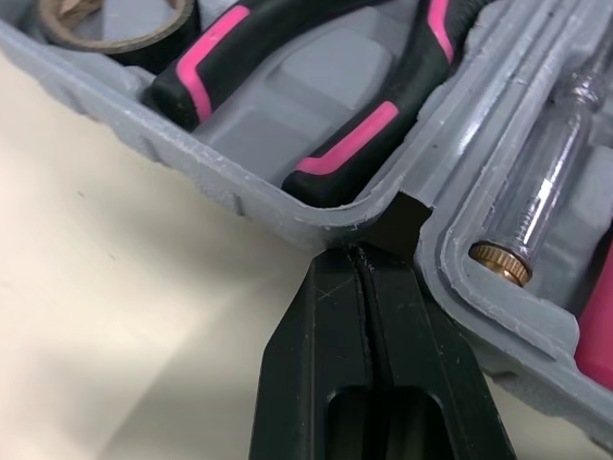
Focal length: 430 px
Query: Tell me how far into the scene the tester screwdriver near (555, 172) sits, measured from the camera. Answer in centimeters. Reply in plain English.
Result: Depth: 10.4 cm.
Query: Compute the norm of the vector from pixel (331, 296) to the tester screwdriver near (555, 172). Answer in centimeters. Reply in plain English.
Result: Best guess: 7.0 cm.
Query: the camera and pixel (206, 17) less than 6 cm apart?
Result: no
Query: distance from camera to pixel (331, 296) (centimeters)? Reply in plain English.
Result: Around 7.2 cm.
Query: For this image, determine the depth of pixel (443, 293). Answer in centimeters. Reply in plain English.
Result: 8.1 cm or so.
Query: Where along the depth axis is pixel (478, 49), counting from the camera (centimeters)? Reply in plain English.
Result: 11.1 cm, roughly.
